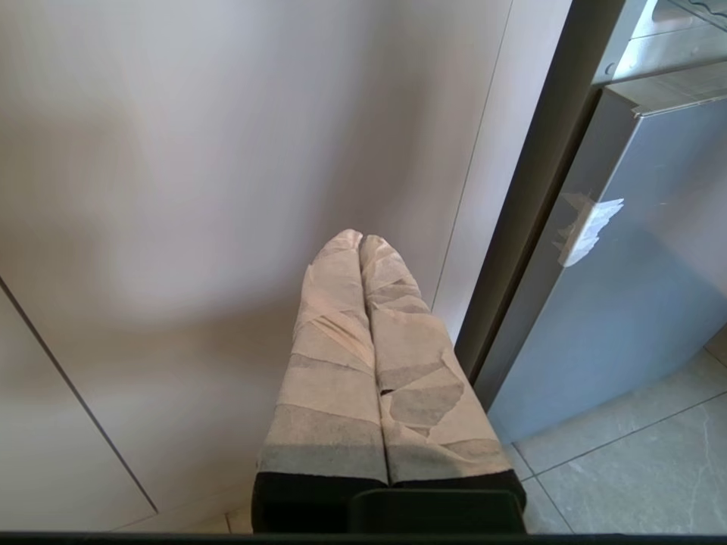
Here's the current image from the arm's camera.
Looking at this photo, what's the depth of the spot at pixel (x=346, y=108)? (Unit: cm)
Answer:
42.3 centimeters
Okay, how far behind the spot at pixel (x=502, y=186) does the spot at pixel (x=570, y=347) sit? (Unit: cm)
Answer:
21.2 centimeters
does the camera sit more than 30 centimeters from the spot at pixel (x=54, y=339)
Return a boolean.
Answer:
true
